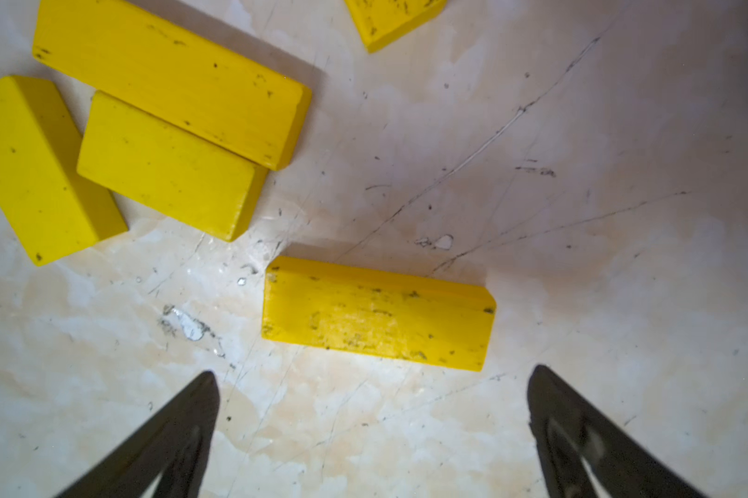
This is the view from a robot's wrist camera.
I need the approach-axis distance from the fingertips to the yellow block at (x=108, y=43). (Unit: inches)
2.4
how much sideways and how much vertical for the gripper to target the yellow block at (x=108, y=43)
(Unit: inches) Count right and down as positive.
(-3.6, -3.5)
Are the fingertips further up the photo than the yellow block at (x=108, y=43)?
no
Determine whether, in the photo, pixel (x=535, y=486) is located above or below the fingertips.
below
